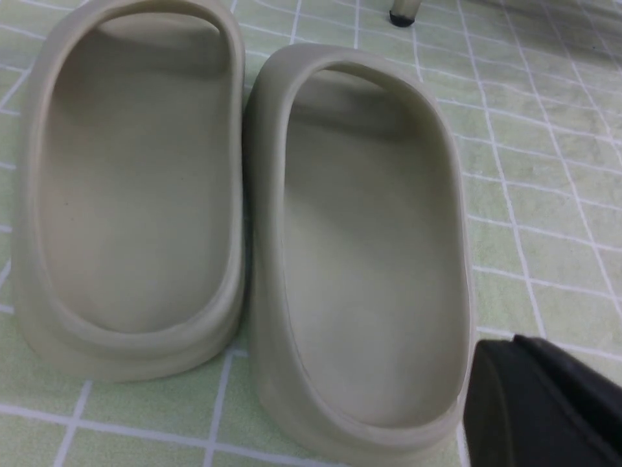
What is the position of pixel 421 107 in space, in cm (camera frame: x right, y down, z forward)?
(4.9, -5.6, 26.5)

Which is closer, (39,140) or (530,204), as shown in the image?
(39,140)

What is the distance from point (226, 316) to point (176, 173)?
86mm

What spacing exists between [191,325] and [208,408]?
3.5 centimetres

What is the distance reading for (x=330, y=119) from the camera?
30.7 cm

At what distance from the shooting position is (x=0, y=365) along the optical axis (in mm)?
207

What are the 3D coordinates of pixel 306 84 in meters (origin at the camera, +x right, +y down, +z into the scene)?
(-0.003, -0.076, 0.302)

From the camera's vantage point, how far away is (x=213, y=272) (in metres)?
0.22

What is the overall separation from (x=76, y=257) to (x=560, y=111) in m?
0.37

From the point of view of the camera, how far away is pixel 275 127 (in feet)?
0.81

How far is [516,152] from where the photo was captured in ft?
1.28

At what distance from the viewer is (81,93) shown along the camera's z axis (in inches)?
10.74

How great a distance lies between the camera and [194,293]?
0.713 ft

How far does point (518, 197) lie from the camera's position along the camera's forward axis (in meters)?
0.36

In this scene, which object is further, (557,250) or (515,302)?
(557,250)

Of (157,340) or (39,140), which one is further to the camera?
(39,140)

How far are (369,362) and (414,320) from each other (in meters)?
0.03

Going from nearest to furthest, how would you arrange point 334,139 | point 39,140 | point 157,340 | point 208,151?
point 157,340 → point 39,140 → point 208,151 → point 334,139

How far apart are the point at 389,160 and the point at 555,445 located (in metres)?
0.22

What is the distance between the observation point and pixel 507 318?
11.20 inches

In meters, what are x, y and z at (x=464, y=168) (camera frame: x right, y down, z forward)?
(0.094, -0.040, 0.364)

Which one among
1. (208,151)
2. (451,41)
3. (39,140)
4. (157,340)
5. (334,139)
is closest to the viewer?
(157,340)

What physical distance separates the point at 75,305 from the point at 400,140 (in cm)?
17.0
